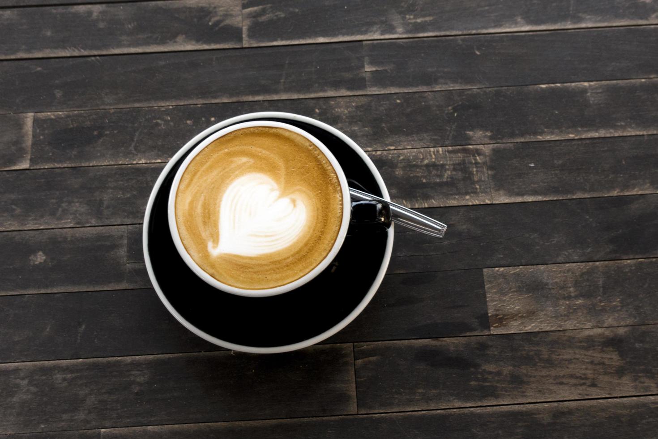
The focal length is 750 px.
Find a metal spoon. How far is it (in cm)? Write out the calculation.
Position in the image: (406, 215)
Opposite edges: (349, 189), (444, 233)
Apparent size = √((444 - 349)² + (233 - 189)²) = 105 px
True size ≈ 6.3 cm
Depth = focal length · true size / apparent size = 750 · 6.3 / 105 = 45.0 cm
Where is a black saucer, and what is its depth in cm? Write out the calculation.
Position in the image: (279, 308)
Opposite edges: (160, 294), (386, 247)
Apparent size = √((386 - 160)² + (294 - 247)²) = 231 px
True size ≈ 13.6 cm
Depth = focal length · true size / apparent size = 750 · 13.6 / 231 = 44.2 cm
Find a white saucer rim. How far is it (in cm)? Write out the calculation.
Position in the image: (308, 340)
Opposite edges: (250, 113), (282, 350)
Apparent size = √((282 - 250)² + (350 - 113)²) = 239 px
True size ≈ 14.3 cm
Depth = focal length · true size / apparent size = 750 · 14.3 / 239 = 44.9 cm
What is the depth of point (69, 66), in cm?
59.0
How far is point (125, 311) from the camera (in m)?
0.544
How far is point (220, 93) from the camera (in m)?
0.584
